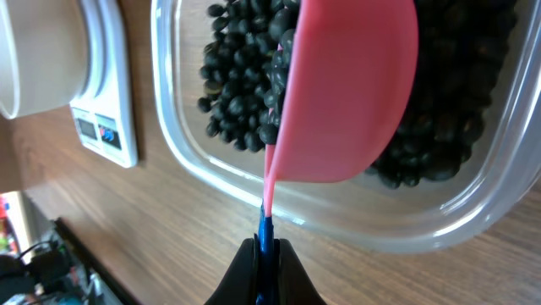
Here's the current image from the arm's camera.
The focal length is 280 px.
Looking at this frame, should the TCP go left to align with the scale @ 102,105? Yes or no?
yes
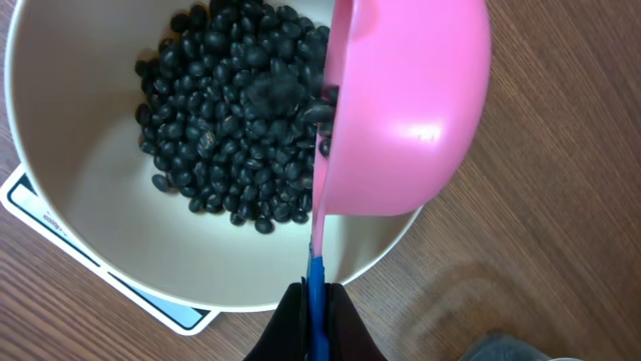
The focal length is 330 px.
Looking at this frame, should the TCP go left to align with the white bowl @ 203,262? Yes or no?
yes
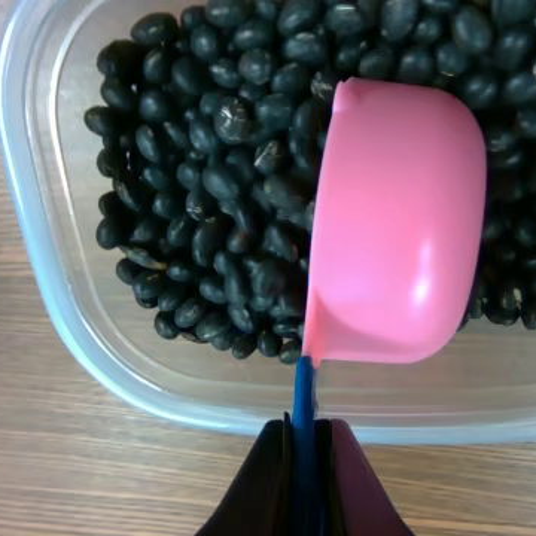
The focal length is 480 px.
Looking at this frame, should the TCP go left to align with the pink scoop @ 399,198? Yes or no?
no
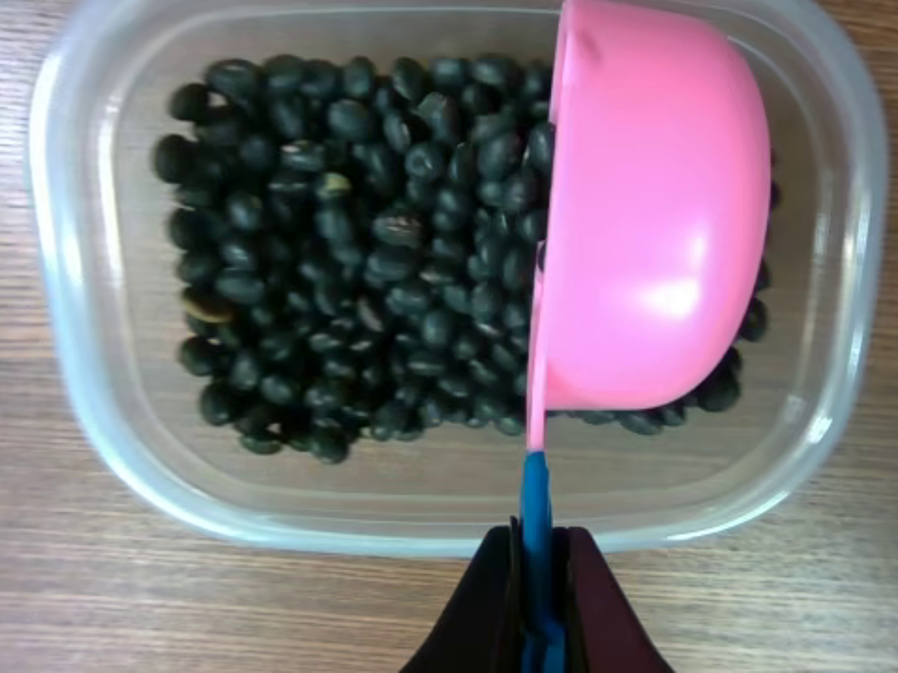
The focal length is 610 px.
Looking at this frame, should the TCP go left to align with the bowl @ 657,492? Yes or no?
no
